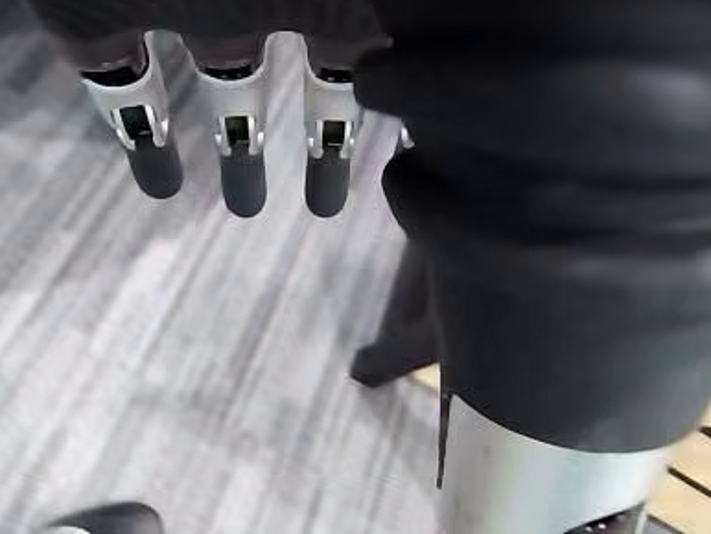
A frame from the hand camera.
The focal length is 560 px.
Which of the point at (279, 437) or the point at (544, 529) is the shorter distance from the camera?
point at (544, 529)
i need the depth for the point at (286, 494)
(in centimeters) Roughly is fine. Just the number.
48
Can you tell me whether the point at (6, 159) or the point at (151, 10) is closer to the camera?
point at (151, 10)
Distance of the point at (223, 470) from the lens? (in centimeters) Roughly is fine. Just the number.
46
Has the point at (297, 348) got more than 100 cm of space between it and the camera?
No
